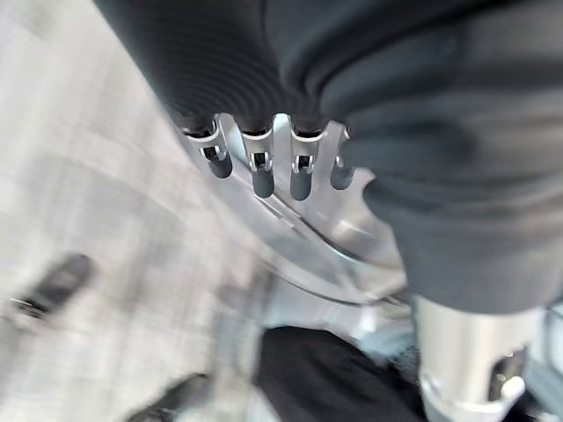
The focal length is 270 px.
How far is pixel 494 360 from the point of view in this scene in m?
0.077

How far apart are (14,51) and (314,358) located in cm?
72.7

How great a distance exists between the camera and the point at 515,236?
0.062m

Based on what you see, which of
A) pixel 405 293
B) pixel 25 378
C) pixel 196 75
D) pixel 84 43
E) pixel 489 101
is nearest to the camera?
pixel 489 101

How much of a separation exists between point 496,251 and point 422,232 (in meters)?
0.016

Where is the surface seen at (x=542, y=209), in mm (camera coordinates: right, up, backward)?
(54, 4, -58)

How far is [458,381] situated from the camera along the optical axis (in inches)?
3.38

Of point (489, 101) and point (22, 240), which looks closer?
point (489, 101)

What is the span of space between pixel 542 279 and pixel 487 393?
43mm

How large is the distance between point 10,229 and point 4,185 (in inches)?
2.83

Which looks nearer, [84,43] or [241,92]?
[241,92]

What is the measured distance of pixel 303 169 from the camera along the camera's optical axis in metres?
0.157

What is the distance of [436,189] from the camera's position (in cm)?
6.2

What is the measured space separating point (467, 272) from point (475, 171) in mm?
27

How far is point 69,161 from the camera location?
0.483 meters

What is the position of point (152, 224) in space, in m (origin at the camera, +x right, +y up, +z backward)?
(-0.269, 0.005, -0.548)

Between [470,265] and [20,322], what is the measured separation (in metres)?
0.609

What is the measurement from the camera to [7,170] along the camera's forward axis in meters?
0.439

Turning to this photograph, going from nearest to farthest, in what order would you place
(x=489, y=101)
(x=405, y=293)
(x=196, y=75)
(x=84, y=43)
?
(x=489, y=101) → (x=196, y=75) → (x=405, y=293) → (x=84, y=43)

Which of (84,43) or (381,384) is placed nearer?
(381,384)

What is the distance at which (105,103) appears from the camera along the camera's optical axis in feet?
1.701

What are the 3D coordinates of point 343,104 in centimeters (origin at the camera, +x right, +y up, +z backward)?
(1.3, 2.9, -6.4)

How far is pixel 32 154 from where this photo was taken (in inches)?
18.01
